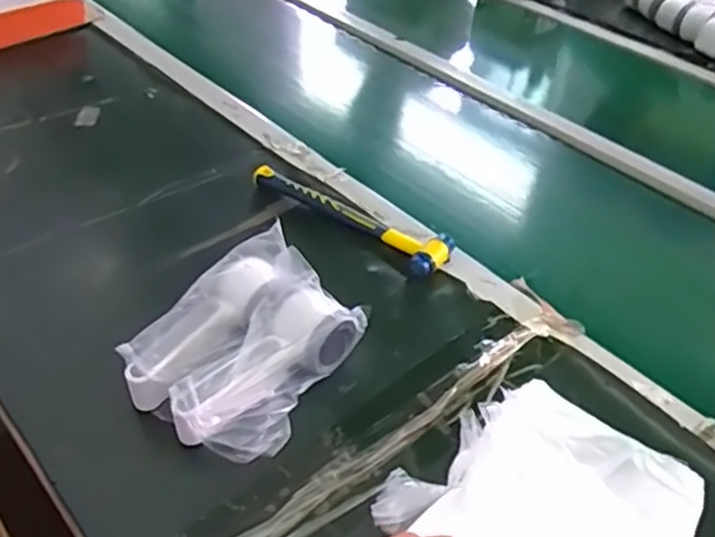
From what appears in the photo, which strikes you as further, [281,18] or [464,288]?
[281,18]

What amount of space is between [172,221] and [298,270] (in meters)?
0.262

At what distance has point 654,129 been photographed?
2.315 meters

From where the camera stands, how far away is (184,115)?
953 mm

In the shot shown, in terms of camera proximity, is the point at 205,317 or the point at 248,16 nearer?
the point at 205,317

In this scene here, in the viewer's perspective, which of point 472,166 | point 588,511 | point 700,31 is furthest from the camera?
point 472,166

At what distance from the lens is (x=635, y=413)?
1.857 feet

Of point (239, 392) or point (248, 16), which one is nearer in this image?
point (239, 392)

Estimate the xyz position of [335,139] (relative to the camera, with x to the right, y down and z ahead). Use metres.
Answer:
(-0.077, -0.456, 2.476)

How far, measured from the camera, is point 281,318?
0.571 meters

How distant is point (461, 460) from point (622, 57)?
6.093ft

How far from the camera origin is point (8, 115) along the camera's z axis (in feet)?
2.970

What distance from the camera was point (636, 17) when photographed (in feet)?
4.374

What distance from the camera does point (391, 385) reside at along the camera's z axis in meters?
0.599

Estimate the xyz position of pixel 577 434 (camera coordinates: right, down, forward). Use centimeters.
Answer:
(15.6, 11.7, 49.5)

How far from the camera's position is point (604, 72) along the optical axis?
206.8cm

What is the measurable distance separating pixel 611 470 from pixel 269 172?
0.483 meters

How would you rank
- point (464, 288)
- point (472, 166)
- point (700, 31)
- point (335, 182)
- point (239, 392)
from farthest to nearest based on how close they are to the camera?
point (472, 166) > point (700, 31) > point (335, 182) > point (464, 288) > point (239, 392)

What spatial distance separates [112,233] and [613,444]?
0.541 metres

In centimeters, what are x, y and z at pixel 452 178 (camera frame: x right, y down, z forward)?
(34.3, -32.4, 252.9)

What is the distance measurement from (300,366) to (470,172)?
202.3 centimetres

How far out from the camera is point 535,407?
50.2 centimetres

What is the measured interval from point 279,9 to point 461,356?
1.453 metres
